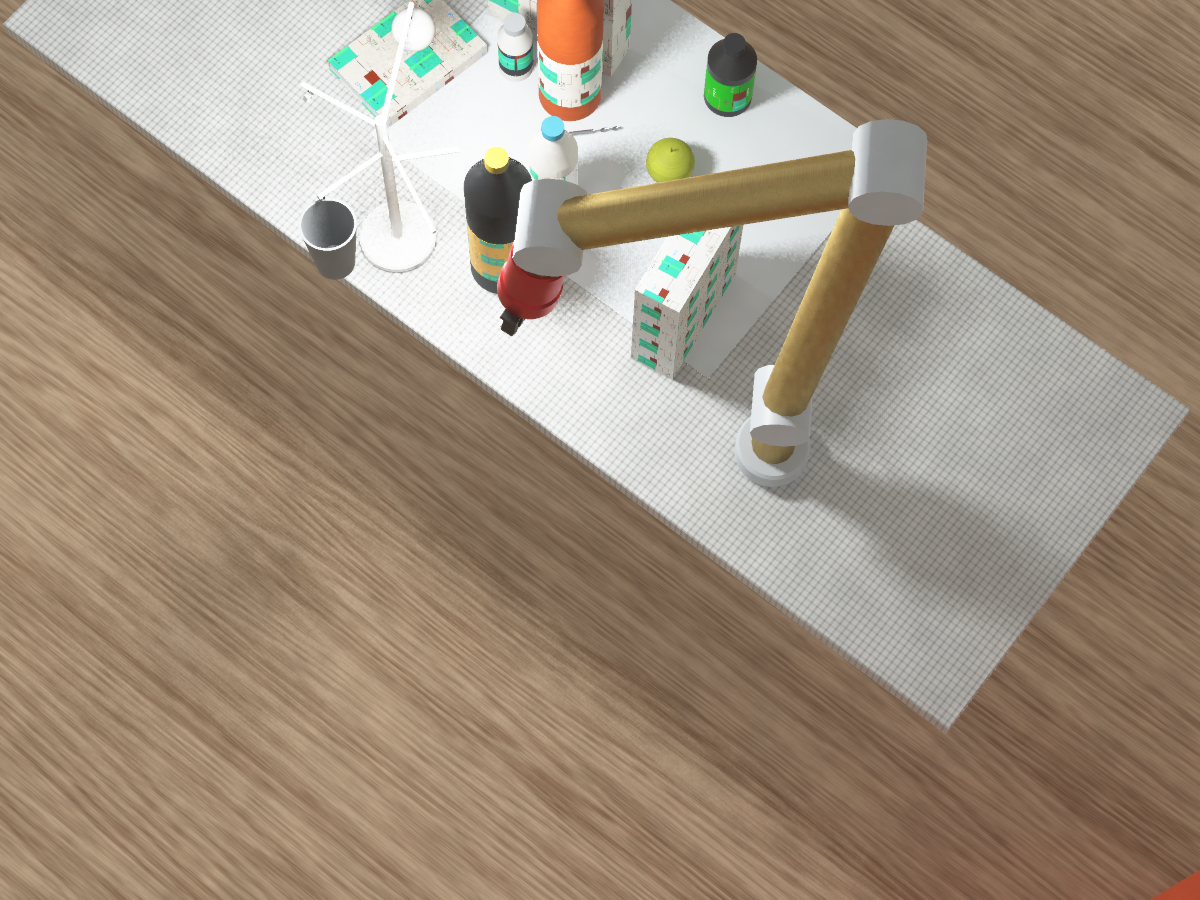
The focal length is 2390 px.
If I drew a straight line from the spot at column 389, row 245 to the box seen at column 681, row 295, how long would it be?

around 0.47 metres

How far is the book seen at column 416, row 69 from where the picture was taken?

around 3.32 metres

Quick one: depth of the box seen at column 681, row 295?

around 2.99 metres

Does the camera see the spot at column 17, row 353 at a greater distance than the spot at column 343, row 79? Reply YES or NO.

YES

